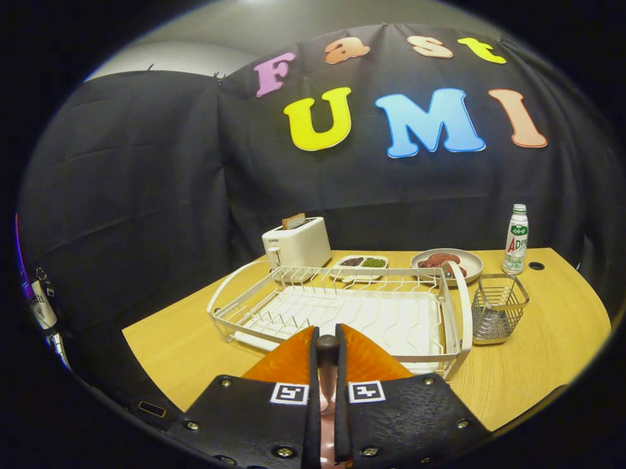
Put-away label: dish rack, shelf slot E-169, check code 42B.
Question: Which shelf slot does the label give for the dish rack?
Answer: Slot E-169

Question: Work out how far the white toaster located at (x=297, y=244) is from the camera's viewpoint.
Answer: 572 mm

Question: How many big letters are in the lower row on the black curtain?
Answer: There are three letters in the lower row.

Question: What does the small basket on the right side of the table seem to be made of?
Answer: Metal wire

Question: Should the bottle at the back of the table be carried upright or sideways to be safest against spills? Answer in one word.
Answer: Upright

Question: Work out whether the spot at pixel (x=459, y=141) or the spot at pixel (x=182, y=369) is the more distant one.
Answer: the spot at pixel (x=459, y=141)

